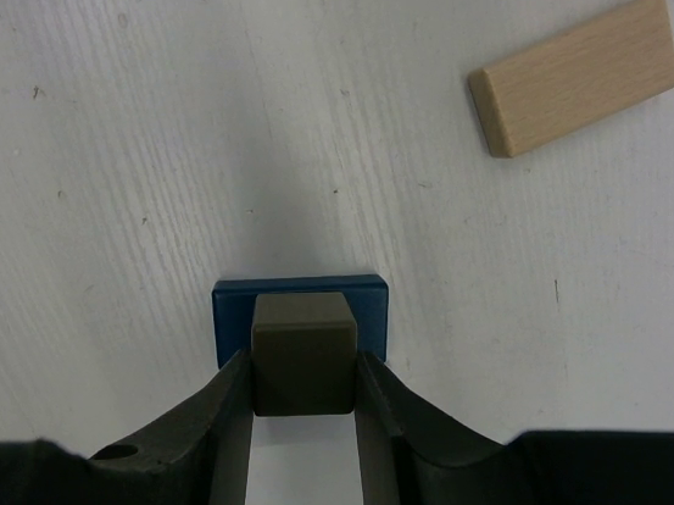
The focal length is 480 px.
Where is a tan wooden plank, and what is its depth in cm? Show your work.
Location: (577, 75)
Endpoints: (559, 33), (598, 120)
Span in the image = sqrt((598 - 559)**2 + (120 - 33)**2) = 95 px
True span ~ 2.9 cm
Depth = focal length * true span / span in the image = 480 * 2.9 / 95 = 14.7 cm
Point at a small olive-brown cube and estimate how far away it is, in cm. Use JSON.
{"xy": [302, 345], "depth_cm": 13.1}
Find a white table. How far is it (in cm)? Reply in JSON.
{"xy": [95, 138], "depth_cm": 15.1}
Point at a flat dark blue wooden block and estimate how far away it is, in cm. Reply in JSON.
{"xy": [300, 286], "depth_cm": 16.2}
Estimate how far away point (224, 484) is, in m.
0.084
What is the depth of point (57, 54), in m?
0.143
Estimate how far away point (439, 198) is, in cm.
16.5
